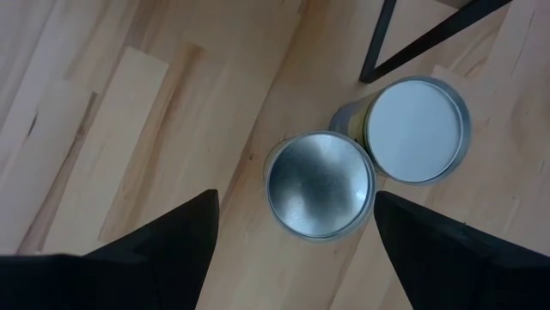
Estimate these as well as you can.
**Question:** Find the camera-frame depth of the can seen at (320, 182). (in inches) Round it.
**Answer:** approx. 7 inches

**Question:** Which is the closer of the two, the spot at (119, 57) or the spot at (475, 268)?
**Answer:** the spot at (475, 268)

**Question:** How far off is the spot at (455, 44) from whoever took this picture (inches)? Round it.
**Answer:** approx. 11 inches

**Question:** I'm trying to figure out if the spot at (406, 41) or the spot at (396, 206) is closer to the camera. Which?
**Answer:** the spot at (396, 206)

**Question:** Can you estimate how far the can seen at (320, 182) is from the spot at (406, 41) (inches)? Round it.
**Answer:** approx. 7 inches

